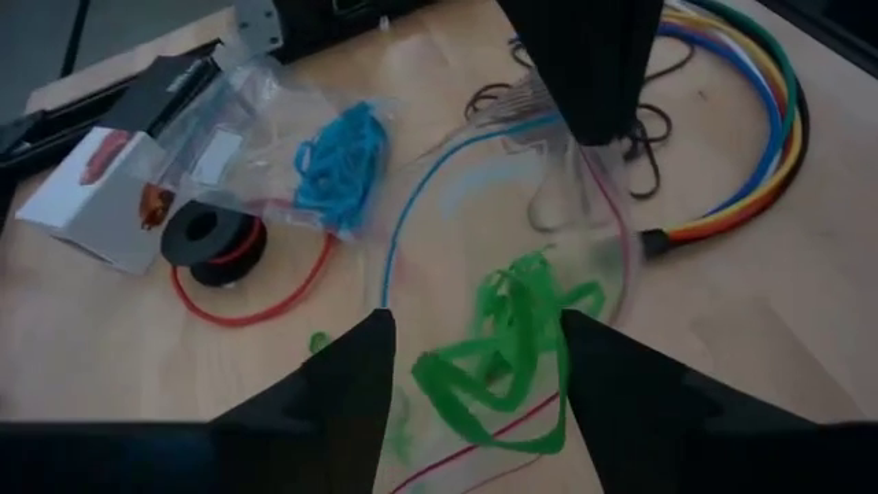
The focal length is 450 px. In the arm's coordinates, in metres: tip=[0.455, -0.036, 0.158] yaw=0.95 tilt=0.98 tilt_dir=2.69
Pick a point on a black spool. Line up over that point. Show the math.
Black spool: at (214, 238)
Where the gripper would land: (534, 449)
Offset right in the picture ≈ -0.206 m
Offset up in the picture ≈ 0.142 m
Picture right, in the arm's axes = (cos(yaw), sin(yaw)) = (cos(0.95), sin(0.95)) = (0.582, 0.813)
Picture up, in the arm's axes = (-sin(yaw), cos(yaw)) = (-0.813, 0.582)
Move = offset right × picture right + offset up × picture up = -0.206 × (0.582, 0.813) + 0.142 × (-0.813, 0.582) = (-0.235, -0.085) m
Goal = tip + move = (0.455, -0.036) + (-0.235, -0.085) = (0.220, -0.121) m
Length of the move = √((-0.235)² + (-0.085)²) = 0.250 m
Lined up before moving (within 0.02 m)? 0.250 ≥ 0.02, so no
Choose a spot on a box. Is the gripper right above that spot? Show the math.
Box: at (96, 206)
Where the gripper would land: (534, 449)
Offset right in the picture ≈ -0.288 m
Offset up in the picture ≈ 0.162 m
Picture right, in the arm's axes = (cos(yaw), sin(yaw)) = (cos(0.95), sin(0.95)) = (0.582, 0.813)
Picture up, in the arm's axes = (-sin(yaw), cos(yaw)) = (-0.813, 0.582)
Move = offset right × picture right + offset up × picture up = -0.288 × (0.582, 0.813) + 0.162 × (-0.813, 0.582) = (-0.299, -0.140) m
Goal = tip + move = (0.455, -0.036) + (-0.299, -0.140) = (0.156, -0.176) m
Length of the move = √((-0.299)² + (-0.140)²) = 0.330 m
Lined up (within 0.02 m)? 0.330 ≥ 0.02, so no
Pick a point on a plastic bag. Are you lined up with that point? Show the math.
Plastic bag: at (501, 242)
Where the gripper would land: (534, 449)
Offset right in the picture ≈ -0.006 m
Offset up in the picture ≈ 0.129 m
Picture right, in the arm's axes = (cos(yaw), sin(yaw)) = (cos(0.95), sin(0.95)) = (0.582, 0.813)
Picture up, in the arm's axes = (-sin(yaw), cos(yaw)) = (-0.813, 0.582)
Move = offset right × picture right + offset up × picture up = -0.006 × (0.582, 0.813) + 0.129 × (-0.813, 0.582) = (-0.108, 0.070) m
Goal = tip + move = (0.455, -0.036) + (-0.108, 0.070) = (0.347, 0.034) m
Length of the move = √((-0.108)² + 0.070²) = 0.129 m
Lined up (within 0.02 m)? 0.129 ≥ 0.02, so no
